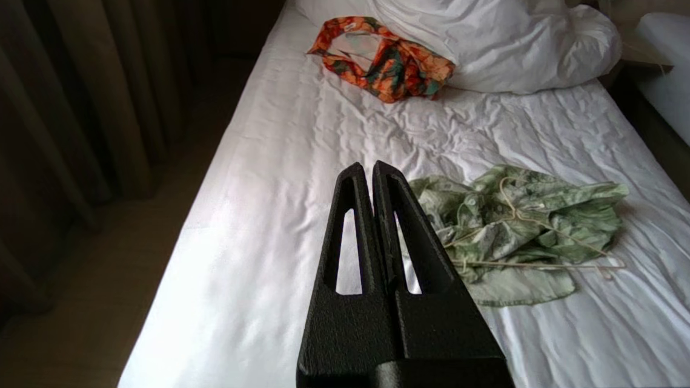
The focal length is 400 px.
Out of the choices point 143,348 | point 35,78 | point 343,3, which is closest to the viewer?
point 143,348

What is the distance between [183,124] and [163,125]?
0.554ft

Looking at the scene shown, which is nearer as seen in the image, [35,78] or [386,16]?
[35,78]

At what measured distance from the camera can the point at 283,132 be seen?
0.976 meters

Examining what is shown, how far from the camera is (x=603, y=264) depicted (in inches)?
31.37

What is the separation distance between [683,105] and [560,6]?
0.882m

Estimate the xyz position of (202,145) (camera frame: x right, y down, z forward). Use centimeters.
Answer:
(-63.0, -21.4, 169.9)

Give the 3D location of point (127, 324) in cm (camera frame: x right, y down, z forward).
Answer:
(-64.2, 38.4, 112.6)

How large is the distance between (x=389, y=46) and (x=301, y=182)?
0.515 m

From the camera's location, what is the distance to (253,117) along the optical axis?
39.68 inches

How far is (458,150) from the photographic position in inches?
40.11

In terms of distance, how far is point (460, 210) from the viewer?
31.27 inches

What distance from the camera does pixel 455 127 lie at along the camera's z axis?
1085 mm

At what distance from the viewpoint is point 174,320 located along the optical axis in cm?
60.1

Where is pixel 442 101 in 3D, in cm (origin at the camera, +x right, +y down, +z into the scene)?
(28.9, -27.6, 116.8)

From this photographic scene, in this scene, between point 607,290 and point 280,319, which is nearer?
point 280,319

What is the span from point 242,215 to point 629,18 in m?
2.244

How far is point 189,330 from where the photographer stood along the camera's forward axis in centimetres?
59.4

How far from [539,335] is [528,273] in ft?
0.404

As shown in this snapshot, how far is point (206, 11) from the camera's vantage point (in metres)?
2.005

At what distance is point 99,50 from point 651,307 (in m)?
1.370

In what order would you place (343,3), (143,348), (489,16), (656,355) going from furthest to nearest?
(343,3) > (489,16) > (656,355) > (143,348)

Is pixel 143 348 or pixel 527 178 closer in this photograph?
pixel 143 348
